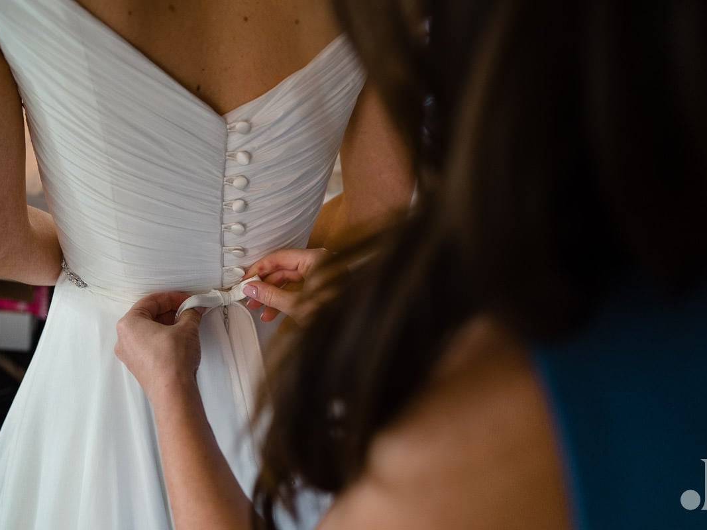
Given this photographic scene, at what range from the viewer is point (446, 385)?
324 millimetres

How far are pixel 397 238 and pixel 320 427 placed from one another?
14 centimetres

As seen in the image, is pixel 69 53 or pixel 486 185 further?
pixel 69 53

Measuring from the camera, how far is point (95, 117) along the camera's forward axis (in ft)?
2.13

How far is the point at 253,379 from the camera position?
86 cm

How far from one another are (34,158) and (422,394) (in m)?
1.67

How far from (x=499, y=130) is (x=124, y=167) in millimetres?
545

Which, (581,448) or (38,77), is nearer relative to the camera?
(581,448)

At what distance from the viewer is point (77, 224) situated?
762 millimetres

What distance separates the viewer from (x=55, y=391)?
2.79ft

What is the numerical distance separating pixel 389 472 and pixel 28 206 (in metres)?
0.74

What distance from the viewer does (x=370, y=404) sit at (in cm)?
33

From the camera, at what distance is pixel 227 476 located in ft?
1.94

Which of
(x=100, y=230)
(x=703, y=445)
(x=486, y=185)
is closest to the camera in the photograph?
(x=486, y=185)

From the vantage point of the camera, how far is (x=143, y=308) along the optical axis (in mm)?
765

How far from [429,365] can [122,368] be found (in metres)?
0.65

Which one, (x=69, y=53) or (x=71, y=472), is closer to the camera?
(x=69, y=53)

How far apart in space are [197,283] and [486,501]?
0.62 metres

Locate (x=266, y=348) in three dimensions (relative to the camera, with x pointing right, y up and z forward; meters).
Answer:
(-0.13, -0.13, 0.88)

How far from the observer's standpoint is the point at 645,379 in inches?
12.5

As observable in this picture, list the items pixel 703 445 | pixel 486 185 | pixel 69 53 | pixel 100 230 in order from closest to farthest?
pixel 486 185 < pixel 703 445 < pixel 69 53 < pixel 100 230

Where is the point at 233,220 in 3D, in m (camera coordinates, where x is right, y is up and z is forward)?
(-0.16, 0.06, 0.79)

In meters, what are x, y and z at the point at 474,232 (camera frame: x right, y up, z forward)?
(0.06, 0.02, 0.28)
